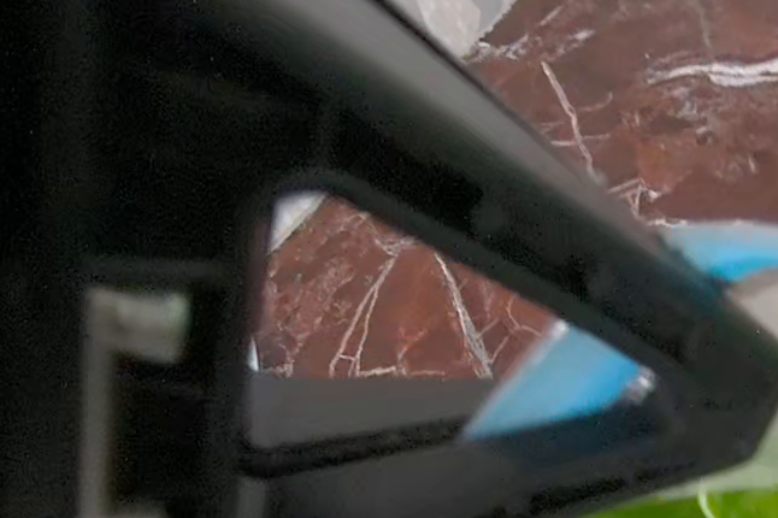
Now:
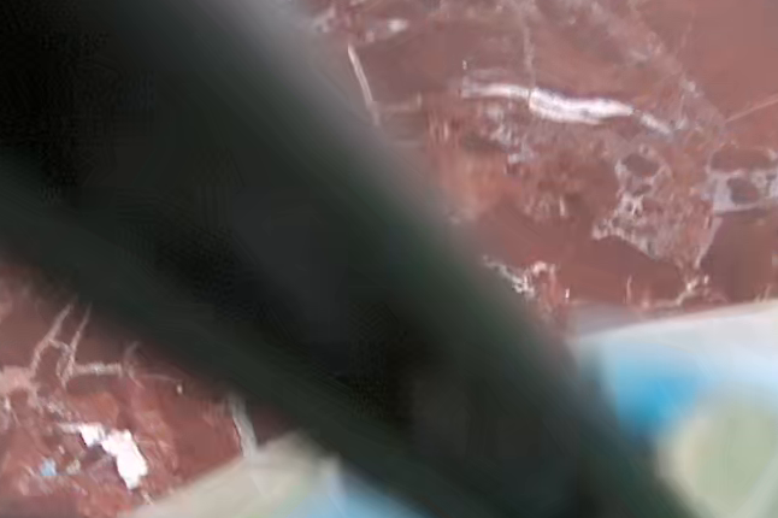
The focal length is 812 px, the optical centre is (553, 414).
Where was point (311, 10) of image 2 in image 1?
[506, 39]
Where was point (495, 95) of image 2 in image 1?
[678, 77]
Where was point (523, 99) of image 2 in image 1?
[704, 74]
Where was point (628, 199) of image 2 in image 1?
out of view
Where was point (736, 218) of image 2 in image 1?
out of view
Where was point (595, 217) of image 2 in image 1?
out of view
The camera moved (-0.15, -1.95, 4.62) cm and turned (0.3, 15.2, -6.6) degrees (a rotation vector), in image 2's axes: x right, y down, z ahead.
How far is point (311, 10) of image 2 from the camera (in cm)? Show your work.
In image 1: (506, 39)
Lens distortion: small, but non-square pixels can throw off triangulation
Depth by eye ≈ 52.6 cm
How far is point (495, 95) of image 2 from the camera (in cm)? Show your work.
In image 1: (678, 77)
Lens distortion: small, but non-square pixels can throw off triangulation
Depth by eye ≈ 46.0 cm
